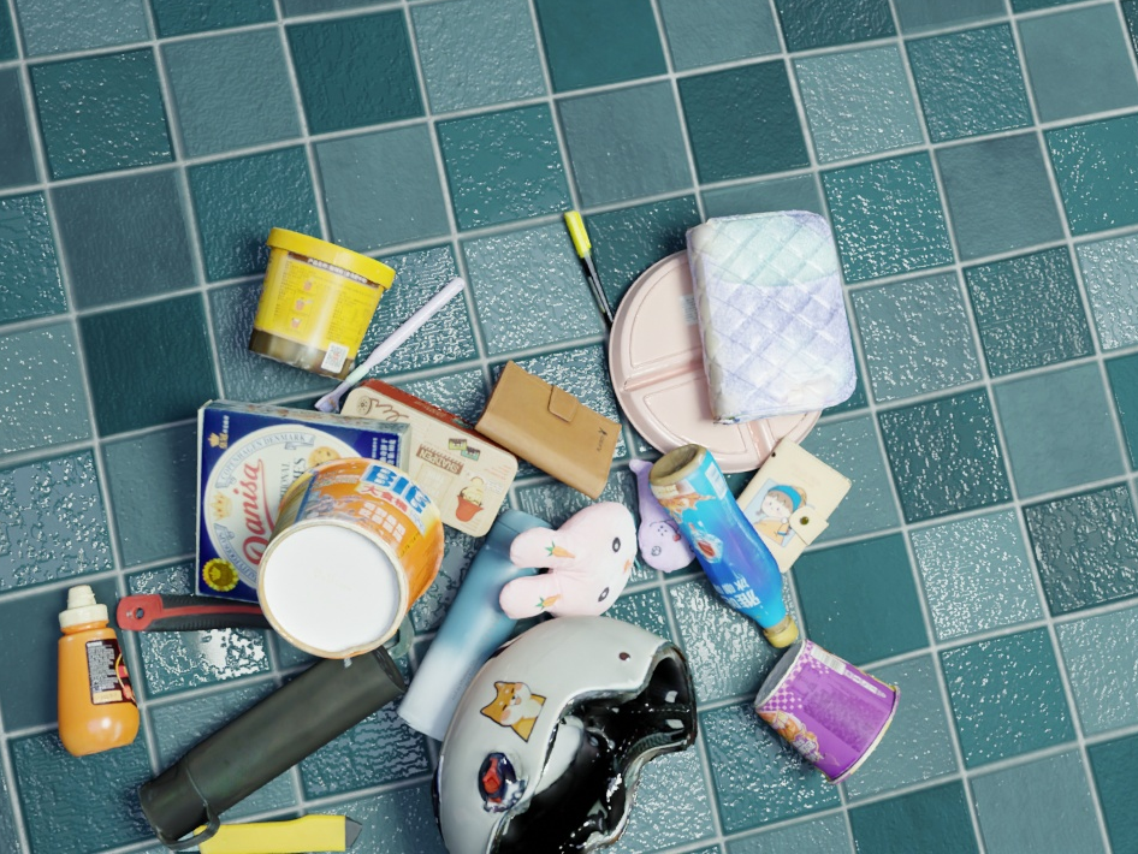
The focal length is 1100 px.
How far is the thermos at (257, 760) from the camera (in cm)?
98.3
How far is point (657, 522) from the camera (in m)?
1.044
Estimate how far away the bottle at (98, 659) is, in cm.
99.3
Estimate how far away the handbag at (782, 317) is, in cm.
104.1
